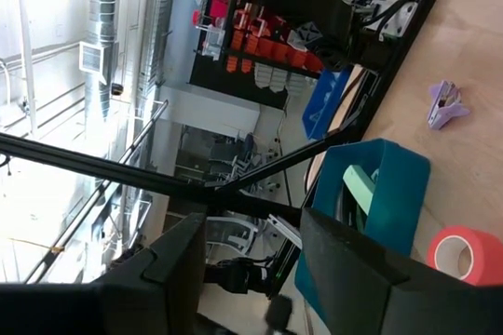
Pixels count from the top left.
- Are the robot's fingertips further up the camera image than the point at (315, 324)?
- yes
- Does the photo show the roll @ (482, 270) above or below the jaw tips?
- below
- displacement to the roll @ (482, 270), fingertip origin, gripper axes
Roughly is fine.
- right 21 centimeters, down 11 centimeters and forward 11 centimeters
